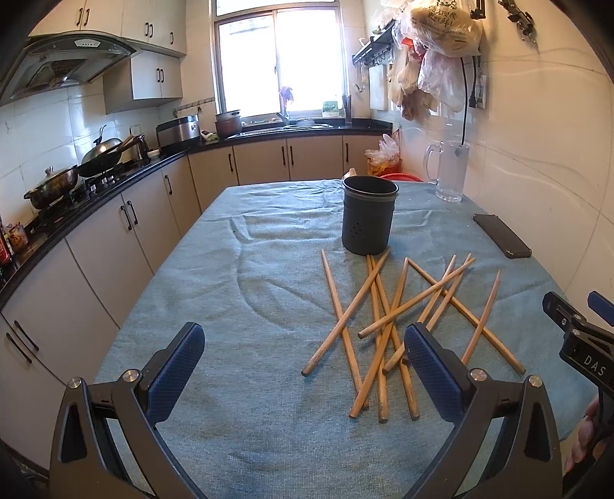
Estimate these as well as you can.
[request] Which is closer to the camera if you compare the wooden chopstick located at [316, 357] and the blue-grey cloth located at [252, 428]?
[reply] The blue-grey cloth
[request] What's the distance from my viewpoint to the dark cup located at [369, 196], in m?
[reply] 0.29 metres
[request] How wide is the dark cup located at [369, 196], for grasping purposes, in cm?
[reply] 7 centimetres
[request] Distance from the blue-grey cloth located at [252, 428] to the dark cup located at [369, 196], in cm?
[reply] 28 centimetres
